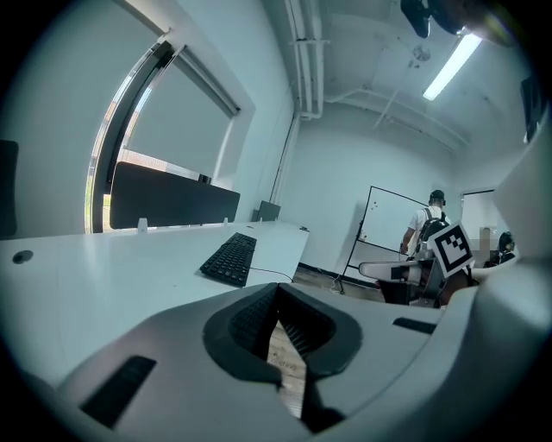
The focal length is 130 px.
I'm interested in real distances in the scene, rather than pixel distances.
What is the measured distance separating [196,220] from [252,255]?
393mm

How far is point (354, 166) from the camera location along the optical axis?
6.380 feet

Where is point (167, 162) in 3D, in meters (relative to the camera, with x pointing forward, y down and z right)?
(0.608, -0.348, -0.648)

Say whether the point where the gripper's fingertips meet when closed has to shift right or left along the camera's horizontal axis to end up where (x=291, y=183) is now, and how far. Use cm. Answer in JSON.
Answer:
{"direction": "right", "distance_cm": 26.5}

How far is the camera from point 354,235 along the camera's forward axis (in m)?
2.028

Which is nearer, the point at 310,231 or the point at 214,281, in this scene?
the point at 214,281

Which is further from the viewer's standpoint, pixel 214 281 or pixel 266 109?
pixel 266 109

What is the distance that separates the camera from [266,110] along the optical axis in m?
1.036

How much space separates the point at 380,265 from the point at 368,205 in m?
2.029

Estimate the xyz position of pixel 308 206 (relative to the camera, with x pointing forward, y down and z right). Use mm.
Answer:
(2162, -239, 546)

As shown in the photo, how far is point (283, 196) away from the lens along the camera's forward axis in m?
2.229

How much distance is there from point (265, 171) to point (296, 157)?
38.24 inches

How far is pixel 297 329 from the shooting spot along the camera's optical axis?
7.6cm

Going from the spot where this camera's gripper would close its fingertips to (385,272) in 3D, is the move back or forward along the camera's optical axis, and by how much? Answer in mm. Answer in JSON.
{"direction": "forward", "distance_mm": 47}

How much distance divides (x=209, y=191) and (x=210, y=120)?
1.924ft

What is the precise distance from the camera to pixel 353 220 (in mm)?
2020

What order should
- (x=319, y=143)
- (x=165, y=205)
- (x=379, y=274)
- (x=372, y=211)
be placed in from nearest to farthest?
(x=379, y=274) → (x=165, y=205) → (x=372, y=211) → (x=319, y=143)

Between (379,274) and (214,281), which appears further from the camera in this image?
(214,281)

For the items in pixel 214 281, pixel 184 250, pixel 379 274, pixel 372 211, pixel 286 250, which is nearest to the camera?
pixel 379 274

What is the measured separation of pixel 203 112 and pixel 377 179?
8.374 feet

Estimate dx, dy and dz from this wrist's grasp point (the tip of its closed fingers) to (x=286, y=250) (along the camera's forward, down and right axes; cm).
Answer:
(60.8, 11.5, 5.2)

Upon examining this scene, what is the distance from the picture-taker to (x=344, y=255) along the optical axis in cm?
208.2

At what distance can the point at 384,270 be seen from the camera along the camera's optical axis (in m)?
0.159

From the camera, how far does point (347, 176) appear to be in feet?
6.528

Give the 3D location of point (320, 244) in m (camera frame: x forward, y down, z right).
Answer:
(2.164, 0.415, 0.765)

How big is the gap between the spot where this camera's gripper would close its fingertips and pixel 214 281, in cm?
26.9

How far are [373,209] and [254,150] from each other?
1856 millimetres
